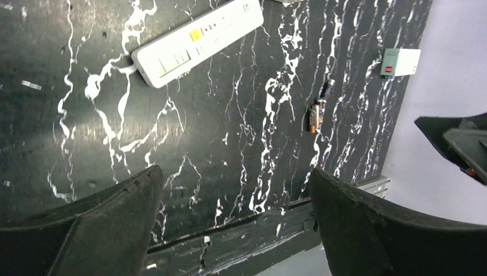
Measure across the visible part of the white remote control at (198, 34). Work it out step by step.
Real size ~ 3.6 cm
Edges: (191, 21), (209, 56)
Apparent size = sqrt((209 - 191)**2 + (56 - 21)**2) = 39 px
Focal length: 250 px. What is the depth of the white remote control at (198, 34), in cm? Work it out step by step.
Distance = focal length * real size / apparent size = 250 * 3.6 / 39 = 23.1 cm
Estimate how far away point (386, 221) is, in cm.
7.1
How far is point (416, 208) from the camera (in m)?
0.729
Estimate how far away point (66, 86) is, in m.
0.199
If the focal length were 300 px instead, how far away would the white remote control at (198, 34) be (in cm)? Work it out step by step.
Distance = focal length * real size / apparent size = 300 * 3.6 / 39 = 27.7 cm
